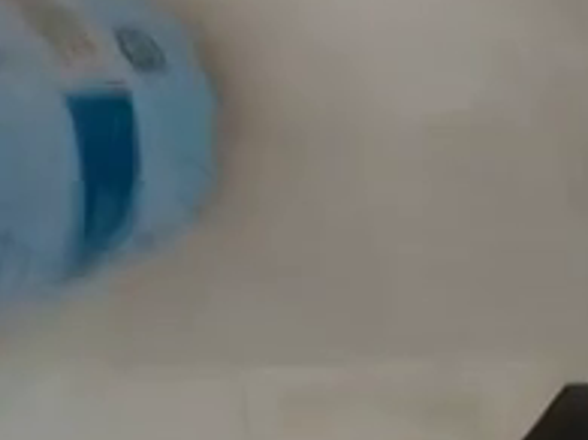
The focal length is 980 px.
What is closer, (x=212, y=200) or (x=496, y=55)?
(x=496, y=55)

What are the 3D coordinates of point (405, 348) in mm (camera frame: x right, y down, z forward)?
(23, 26, 195)

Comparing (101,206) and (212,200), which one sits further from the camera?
(212,200)

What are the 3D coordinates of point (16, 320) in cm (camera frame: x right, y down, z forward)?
(-5.6, 2.2, 22.4)

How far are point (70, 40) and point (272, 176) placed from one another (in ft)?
0.155

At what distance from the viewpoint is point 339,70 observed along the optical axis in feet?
0.616

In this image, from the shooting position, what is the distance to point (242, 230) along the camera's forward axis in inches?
7.93

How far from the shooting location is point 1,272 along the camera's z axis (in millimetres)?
151

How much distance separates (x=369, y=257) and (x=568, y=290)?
0.039 meters

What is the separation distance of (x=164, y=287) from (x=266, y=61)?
52 millimetres

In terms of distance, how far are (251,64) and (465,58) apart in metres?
0.041

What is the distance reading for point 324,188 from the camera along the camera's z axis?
0.194 meters

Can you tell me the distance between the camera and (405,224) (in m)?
0.189

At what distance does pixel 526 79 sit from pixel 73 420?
0.122 meters

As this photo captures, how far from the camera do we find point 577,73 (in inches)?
6.76

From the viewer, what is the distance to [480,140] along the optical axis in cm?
18.1

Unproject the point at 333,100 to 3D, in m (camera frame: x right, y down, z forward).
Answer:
(0.008, -0.022, 0.189)

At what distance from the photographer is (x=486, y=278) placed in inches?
7.31

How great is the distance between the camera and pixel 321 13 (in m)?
0.187
